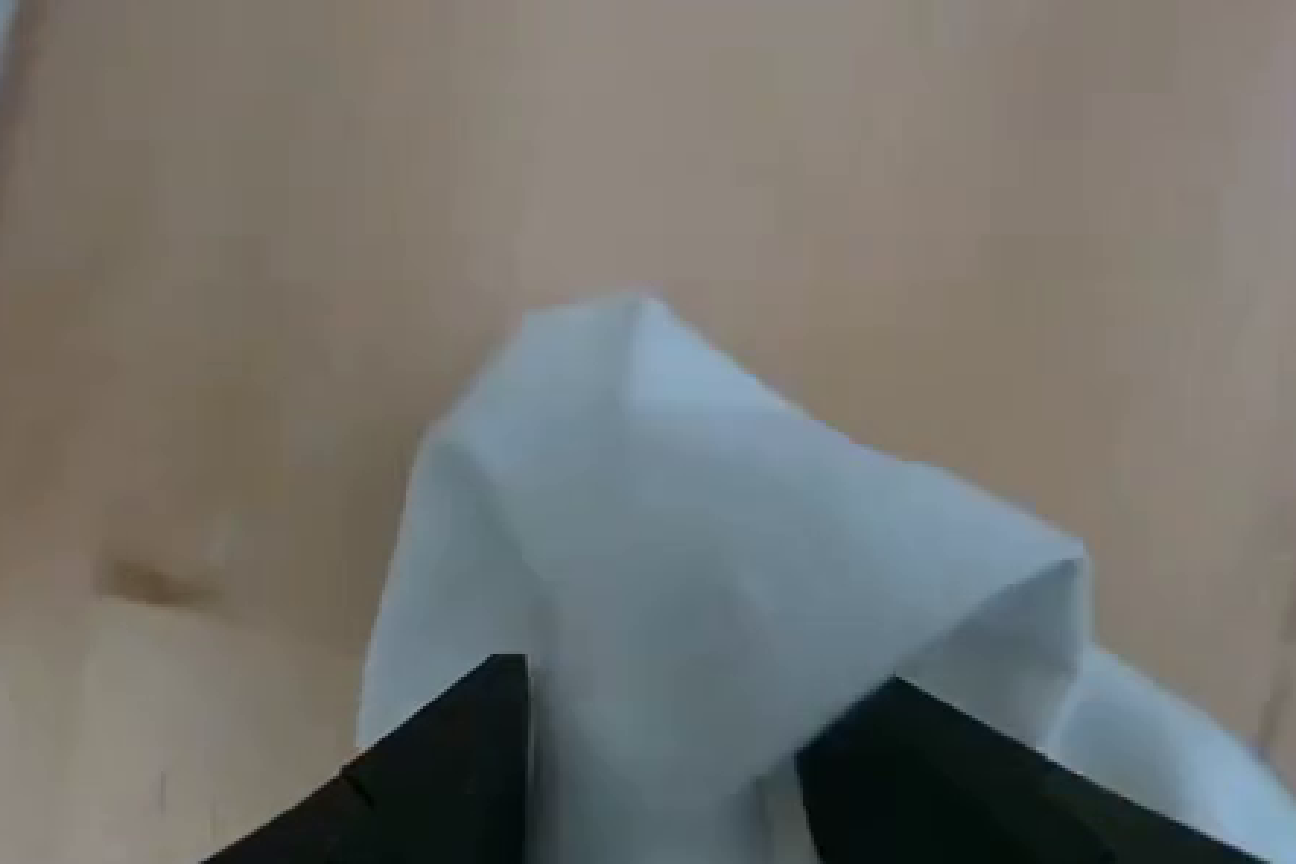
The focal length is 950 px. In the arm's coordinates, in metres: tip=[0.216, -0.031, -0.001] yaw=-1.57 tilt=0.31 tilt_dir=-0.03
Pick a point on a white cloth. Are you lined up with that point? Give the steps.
White cloth: at (722, 567)
Spot straight below the gripper: (664, 699)
Offset right in the image: about 0.005 m
Offset up in the image: about 0.016 m
Image right, in the arm's axes = (cos(yaw), sin(yaw)) = (cos(-1.57), sin(-1.57)) = (0.001, -1.000)
Image up, in the arm's axes = (-sin(yaw), cos(yaw)) = (1.000, 0.001)
Move = offset right * image right + offset up * image up = 0.005 * (0.001, -1.000) + 0.016 * (1.000, 0.001) = (0.016, -0.005) m
New position = tip + move = (0.216, -0.031) + (0.016, -0.005) = (0.232, -0.036) m
Distance to move = sqrt(0.016^2 + (-0.005)^2) = 0.017 m
Lined up (within 0.02 m)? 0.017 < 0.02, so yes
